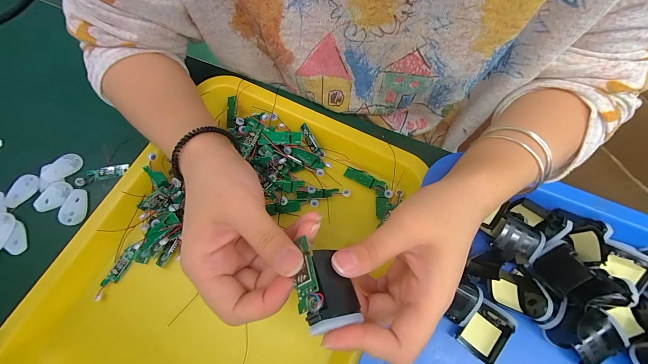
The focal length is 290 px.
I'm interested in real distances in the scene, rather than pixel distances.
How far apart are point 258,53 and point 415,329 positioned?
28.0cm

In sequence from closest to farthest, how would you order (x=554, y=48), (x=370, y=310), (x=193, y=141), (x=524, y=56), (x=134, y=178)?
(x=370, y=310)
(x=193, y=141)
(x=554, y=48)
(x=524, y=56)
(x=134, y=178)

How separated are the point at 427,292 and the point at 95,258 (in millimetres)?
280

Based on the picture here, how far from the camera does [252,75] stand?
0.328m

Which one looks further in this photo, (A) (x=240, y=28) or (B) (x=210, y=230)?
(A) (x=240, y=28)

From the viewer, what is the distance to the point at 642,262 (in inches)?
9.35

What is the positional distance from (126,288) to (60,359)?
6.4 centimetres

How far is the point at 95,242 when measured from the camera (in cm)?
25.4

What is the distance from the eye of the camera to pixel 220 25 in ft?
0.849

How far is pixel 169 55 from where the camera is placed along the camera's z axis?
0.273m

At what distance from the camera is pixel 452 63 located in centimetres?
24.2

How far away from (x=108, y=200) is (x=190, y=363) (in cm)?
16.0

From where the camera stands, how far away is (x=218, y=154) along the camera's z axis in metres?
0.188

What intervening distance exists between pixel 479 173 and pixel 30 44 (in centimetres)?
53.3

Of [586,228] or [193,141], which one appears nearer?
[193,141]

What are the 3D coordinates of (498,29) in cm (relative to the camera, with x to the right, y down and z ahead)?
(12.9, -11.3, 21.4)

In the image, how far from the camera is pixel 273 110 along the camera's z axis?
0.291m

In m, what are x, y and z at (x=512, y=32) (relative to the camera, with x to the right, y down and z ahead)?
(0.139, -0.111, 0.213)

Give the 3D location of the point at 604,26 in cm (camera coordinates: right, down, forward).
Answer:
(19.9, -11.1, 20.5)

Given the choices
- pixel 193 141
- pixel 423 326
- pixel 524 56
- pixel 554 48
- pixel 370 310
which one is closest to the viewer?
pixel 423 326

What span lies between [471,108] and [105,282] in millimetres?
392

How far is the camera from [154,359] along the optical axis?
0.241 metres

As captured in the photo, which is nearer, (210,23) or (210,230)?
(210,230)
